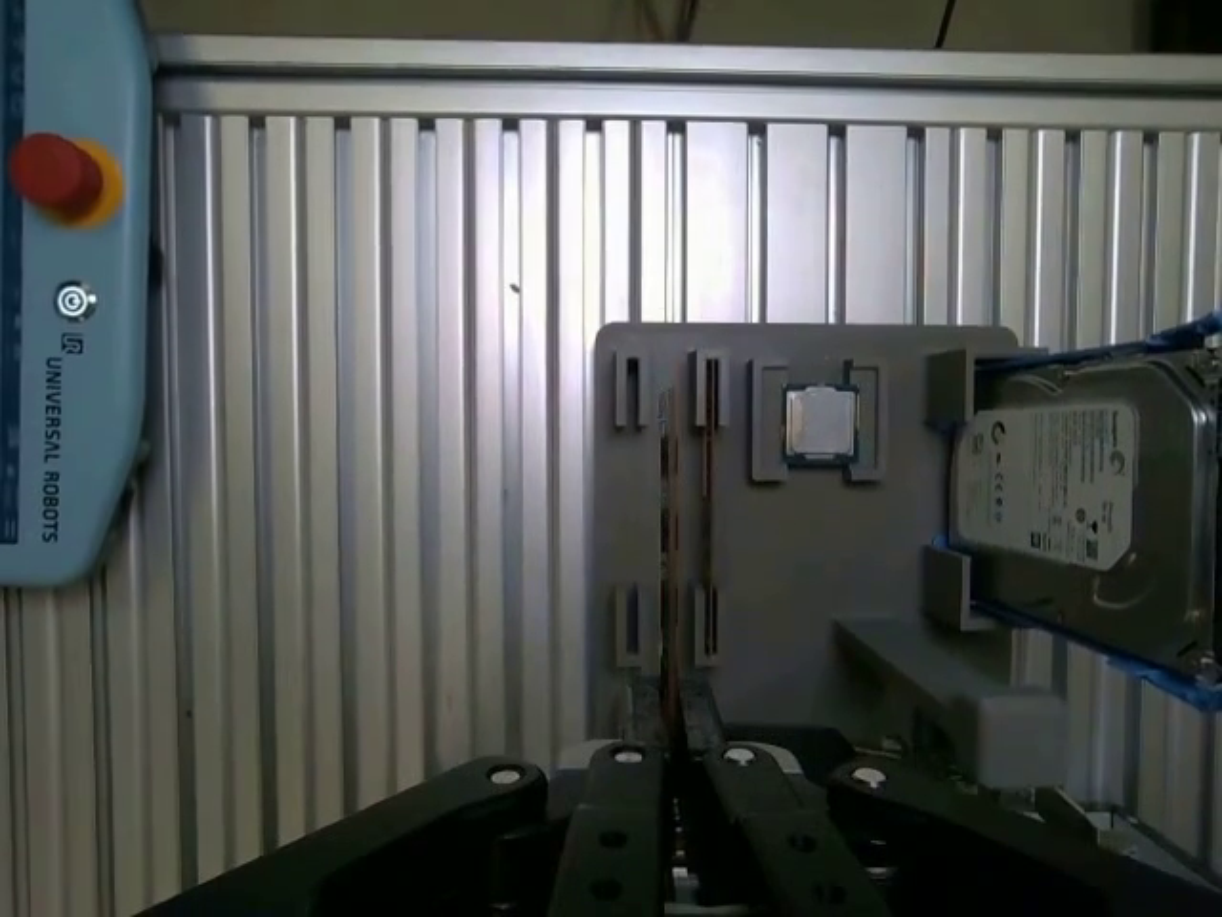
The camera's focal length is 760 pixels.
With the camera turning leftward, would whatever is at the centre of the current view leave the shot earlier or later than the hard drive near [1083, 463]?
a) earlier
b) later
b
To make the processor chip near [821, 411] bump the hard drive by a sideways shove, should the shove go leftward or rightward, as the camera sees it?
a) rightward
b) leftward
a
